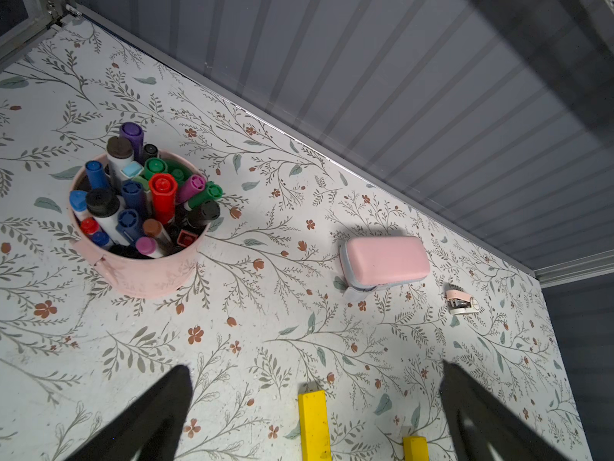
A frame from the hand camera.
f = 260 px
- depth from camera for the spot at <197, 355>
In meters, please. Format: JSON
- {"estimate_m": 0.269}
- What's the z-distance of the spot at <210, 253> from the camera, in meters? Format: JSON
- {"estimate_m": 0.314}
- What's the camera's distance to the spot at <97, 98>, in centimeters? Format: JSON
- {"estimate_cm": 32.4}
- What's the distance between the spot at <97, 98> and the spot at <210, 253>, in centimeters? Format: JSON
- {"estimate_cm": 22.7}
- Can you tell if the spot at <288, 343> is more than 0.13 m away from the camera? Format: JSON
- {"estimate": true}
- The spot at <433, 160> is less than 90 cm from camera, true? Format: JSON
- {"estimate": true}
